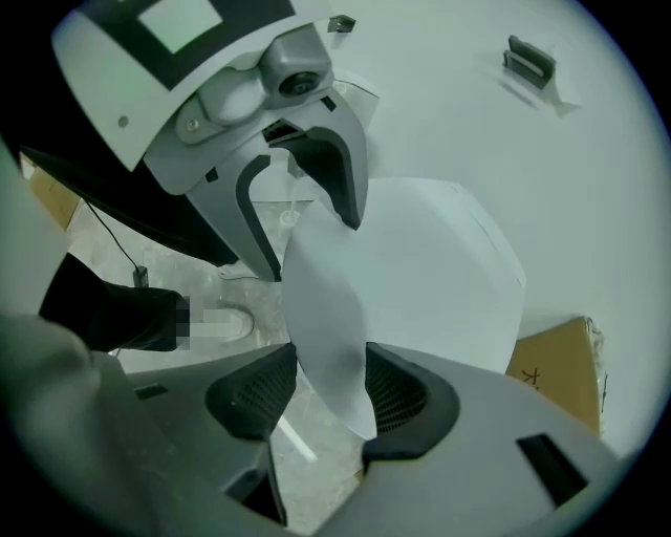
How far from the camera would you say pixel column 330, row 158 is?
12.1 cm
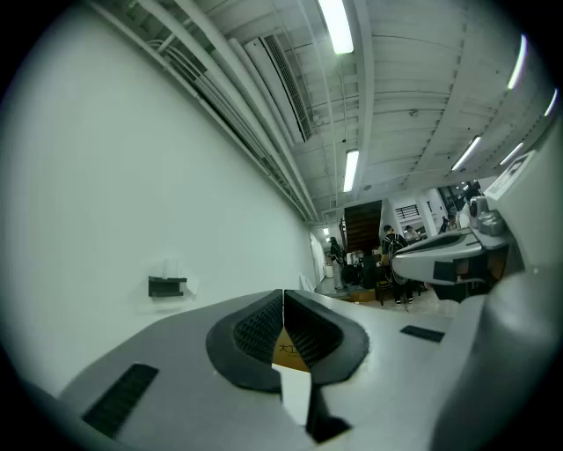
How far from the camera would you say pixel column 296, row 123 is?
138.2 cm
